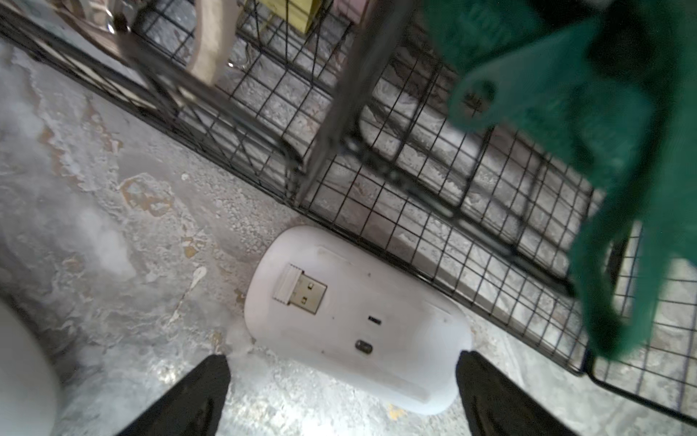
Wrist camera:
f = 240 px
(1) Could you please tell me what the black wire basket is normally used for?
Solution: It is normally used for holding and organising items.
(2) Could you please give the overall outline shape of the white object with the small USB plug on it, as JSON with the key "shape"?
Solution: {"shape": "rounded rectangle"}
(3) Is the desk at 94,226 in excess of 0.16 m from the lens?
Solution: No.
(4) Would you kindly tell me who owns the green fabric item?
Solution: I'm sorry, but I can't tell who owns it from the photo.
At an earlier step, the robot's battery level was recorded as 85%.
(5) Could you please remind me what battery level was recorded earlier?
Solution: The battery level recorded earlier was 85%.
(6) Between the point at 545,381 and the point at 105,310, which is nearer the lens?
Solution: The point at 105,310.
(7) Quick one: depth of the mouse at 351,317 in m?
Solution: 0.104 m.
